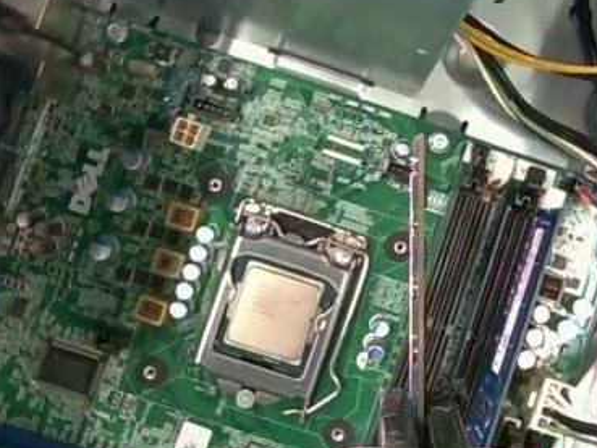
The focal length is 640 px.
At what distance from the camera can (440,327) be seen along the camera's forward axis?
24.1 centimetres

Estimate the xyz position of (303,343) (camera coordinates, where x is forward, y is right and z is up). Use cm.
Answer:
(24.6, 0.3, -4.4)

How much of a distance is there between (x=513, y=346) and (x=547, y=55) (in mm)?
119

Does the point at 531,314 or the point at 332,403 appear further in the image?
the point at 332,403

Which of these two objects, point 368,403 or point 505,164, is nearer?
point 505,164

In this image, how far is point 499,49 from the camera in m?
0.219

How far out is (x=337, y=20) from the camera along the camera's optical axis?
0.179 metres

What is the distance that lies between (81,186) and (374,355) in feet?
0.423

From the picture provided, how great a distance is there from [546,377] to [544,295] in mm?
30

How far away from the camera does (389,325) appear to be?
0.818 feet

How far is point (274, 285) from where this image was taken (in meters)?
0.246

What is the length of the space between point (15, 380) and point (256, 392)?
0.092 meters

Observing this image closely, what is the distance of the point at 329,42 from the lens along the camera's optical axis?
0.690 feet

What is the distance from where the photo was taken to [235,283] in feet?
0.816

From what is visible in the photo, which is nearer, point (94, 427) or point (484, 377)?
point (484, 377)

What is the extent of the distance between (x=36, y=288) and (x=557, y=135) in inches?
8.24

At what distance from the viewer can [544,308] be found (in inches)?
9.19

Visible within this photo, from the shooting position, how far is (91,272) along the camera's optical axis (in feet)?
0.849

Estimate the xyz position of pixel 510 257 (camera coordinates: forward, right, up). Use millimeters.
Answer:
(234, 79, -13)

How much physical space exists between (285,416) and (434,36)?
15.9cm

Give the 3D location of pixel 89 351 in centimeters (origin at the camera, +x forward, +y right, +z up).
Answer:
(25.8, -7.8, -4.8)
